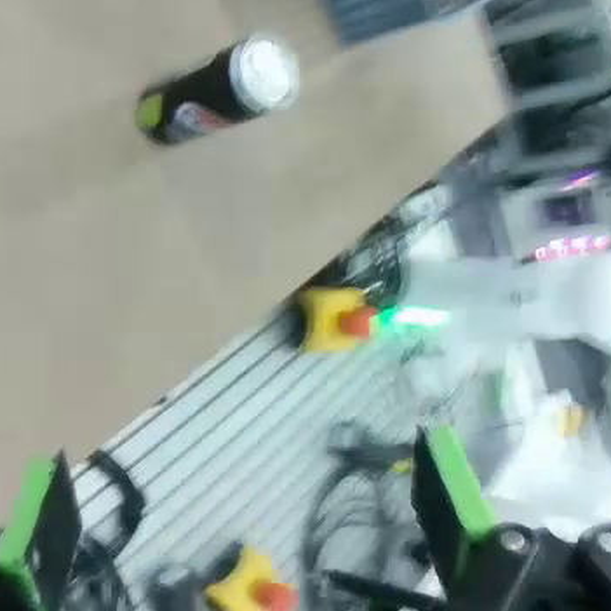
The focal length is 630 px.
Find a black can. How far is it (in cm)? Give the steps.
Pixel: (216, 96)
Endpoints: (204, 65), (232, 125)
Size in pixels = √((232 − 204)² + (125 − 65)²) = 66 px
Physical size ≈ 4.9 cm
Distance = focal length × physical size / size in pixels = 630 × 4.9 / 66 = 46.8 cm
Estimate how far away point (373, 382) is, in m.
0.901
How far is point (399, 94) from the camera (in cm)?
74.3
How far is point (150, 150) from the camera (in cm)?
52.6
